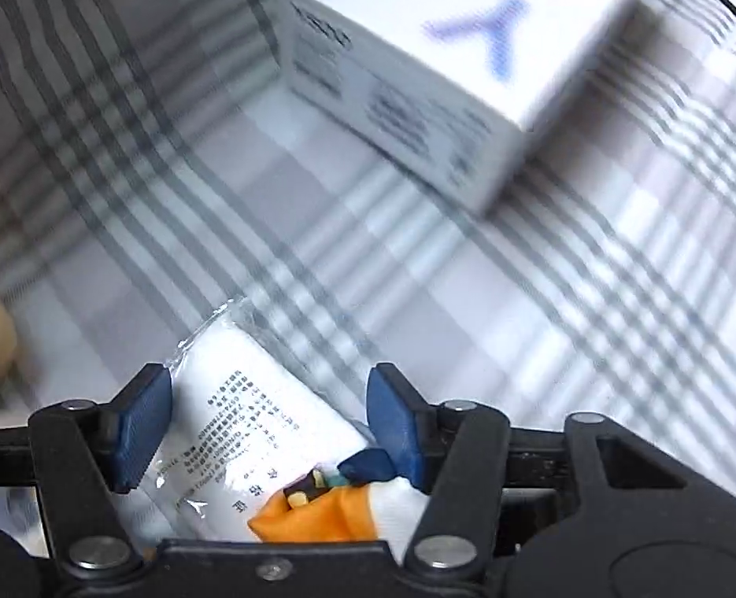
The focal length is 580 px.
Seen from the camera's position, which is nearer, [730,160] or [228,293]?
[228,293]

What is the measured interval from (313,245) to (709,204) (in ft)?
0.53

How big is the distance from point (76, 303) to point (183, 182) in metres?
0.06

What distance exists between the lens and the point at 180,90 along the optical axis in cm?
19.3

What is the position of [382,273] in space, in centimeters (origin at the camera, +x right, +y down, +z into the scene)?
(0.5, -0.8, 18.9)

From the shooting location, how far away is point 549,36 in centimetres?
16.5

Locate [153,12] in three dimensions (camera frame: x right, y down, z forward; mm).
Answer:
(-70, -97, 173)

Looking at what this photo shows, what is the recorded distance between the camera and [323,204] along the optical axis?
0.20m

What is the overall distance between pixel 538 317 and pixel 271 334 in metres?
0.09

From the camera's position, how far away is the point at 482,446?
0.09 metres

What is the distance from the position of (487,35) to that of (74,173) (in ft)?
0.47

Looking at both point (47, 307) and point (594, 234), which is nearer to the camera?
point (47, 307)

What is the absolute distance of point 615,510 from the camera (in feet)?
0.22

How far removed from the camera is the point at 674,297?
19.4 centimetres

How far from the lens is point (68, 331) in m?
0.17

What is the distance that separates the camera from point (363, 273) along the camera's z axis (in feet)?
0.62
